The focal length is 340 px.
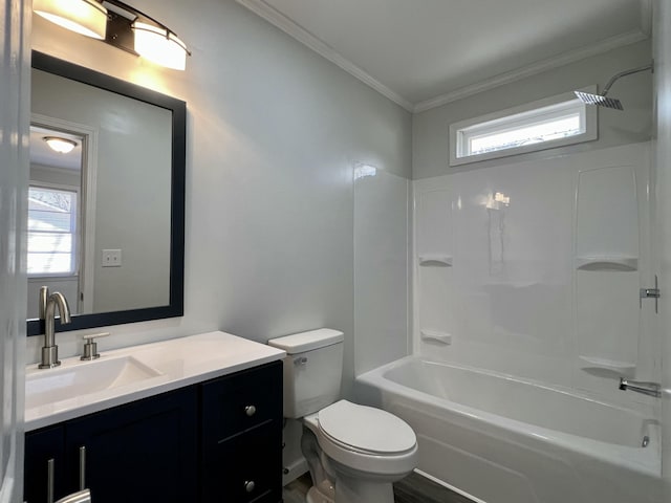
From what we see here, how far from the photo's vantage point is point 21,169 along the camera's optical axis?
409mm

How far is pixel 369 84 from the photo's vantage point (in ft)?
8.46

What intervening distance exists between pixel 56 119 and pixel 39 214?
0.35 metres

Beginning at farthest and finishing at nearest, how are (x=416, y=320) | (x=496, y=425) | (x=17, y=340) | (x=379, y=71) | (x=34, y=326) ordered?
(x=416, y=320)
(x=379, y=71)
(x=496, y=425)
(x=34, y=326)
(x=17, y=340)

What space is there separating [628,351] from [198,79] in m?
2.81

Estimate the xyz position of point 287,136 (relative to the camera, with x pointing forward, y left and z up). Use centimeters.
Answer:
(198, 28, 66)

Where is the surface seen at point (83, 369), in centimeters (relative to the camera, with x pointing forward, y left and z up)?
(116, 85, -40)

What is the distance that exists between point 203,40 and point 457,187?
2034mm

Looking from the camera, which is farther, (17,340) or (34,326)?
(34,326)

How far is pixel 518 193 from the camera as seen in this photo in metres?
2.49

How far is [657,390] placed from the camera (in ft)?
4.58

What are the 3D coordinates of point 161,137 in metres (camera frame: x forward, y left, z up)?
(1.48, 0.75, 0.49)

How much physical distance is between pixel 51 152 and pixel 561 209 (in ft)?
9.03

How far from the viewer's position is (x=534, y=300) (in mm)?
2408

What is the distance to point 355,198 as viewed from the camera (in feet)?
8.00

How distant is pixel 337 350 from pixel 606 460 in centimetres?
130

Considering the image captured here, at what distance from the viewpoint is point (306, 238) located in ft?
6.86

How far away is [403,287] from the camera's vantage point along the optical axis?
2.88 metres

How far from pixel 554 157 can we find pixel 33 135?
110 inches

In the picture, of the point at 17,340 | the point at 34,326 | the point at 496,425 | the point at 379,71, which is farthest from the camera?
the point at 379,71

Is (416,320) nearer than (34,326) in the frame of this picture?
No

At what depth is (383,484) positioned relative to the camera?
61.1 inches

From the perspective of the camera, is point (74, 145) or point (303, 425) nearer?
point (74, 145)
